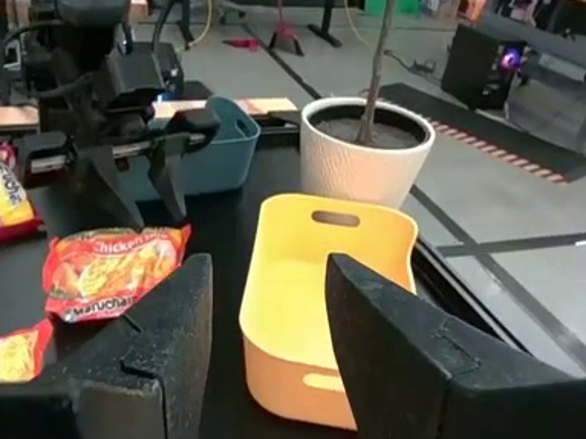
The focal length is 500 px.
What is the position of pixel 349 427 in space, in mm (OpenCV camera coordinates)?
(38, 146, 365)

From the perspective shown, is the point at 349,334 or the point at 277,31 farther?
the point at 277,31

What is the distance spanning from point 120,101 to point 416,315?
0.37m

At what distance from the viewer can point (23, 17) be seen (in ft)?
4.67

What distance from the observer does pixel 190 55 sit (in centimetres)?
377.5

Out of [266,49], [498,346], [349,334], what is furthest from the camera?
[266,49]

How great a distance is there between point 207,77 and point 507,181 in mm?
2005

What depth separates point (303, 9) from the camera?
4938mm

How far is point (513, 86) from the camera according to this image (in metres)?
3.50

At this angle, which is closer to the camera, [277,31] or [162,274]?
[162,274]

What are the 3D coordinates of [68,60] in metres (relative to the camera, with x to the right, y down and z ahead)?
(-0.199, -0.141, 0.417)

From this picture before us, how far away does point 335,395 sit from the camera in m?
0.34

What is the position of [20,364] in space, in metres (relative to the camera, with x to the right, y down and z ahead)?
(-0.188, 0.101, 0.329)

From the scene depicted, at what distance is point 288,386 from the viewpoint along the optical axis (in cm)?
34.6

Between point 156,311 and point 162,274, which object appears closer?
point 156,311

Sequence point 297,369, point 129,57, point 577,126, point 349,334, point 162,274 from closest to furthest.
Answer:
1. point 349,334
2. point 297,369
3. point 129,57
4. point 162,274
5. point 577,126

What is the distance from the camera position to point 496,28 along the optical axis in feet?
11.18

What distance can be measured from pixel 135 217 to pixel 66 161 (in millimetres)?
75

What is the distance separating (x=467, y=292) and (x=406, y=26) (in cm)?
528.1

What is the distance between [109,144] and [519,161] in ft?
9.37

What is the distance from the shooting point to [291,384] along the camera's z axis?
13.53 inches

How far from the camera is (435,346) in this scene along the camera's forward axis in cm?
6.9

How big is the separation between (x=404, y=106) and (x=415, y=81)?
573 mm
